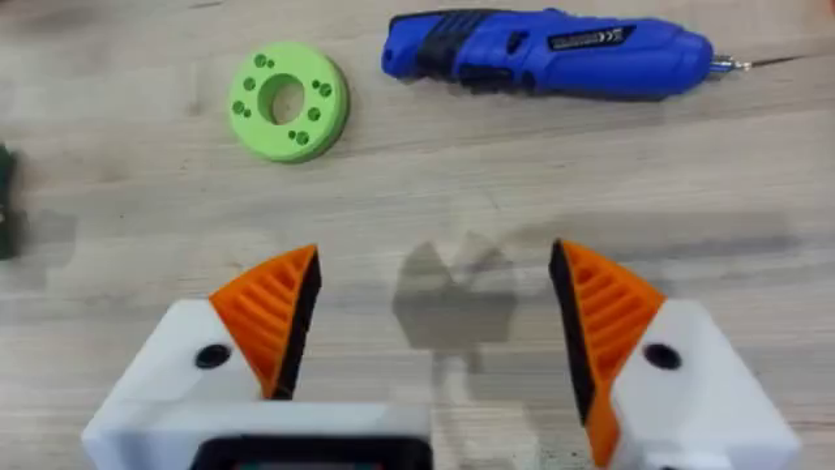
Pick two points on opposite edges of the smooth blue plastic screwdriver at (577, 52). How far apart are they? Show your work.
True span: about 24.0 cm
Endpoints: (386, 40), (750, 64)
Span in the image = sqrt((750 - 386)^2 + (64 - 40)^2) = 365 px
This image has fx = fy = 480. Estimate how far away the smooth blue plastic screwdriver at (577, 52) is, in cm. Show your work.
Distance from the camera = focal length * true span / span in the image = 480 * 24.0 / 365 = 31.6 cm
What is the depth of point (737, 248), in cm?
30.9
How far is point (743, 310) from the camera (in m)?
0.307
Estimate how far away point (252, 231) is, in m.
0.371
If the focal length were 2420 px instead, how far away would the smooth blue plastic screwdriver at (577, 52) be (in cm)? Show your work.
Distance from the camera = focal length * true span / span in the image = 2420 * 24.0 / 365 = 159.1 cm
